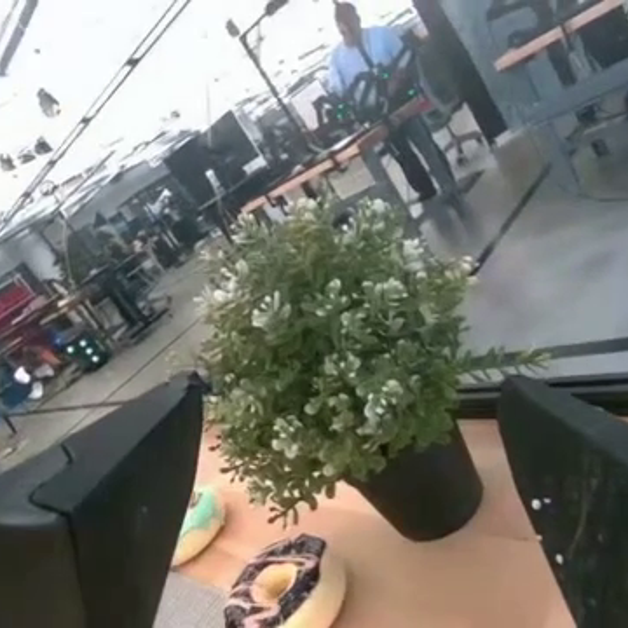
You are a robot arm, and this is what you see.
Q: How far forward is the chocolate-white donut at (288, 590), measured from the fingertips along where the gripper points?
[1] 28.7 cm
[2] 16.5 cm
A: 2
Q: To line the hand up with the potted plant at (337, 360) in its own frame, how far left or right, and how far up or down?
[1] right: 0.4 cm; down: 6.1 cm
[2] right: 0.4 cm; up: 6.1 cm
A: 1
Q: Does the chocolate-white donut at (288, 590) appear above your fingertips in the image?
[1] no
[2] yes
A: 1
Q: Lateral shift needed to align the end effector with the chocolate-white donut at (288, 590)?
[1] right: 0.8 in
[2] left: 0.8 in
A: 2
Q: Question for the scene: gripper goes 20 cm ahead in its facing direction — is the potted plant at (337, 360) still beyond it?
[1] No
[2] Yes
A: 1
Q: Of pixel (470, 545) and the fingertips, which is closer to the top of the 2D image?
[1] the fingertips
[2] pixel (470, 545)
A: 1
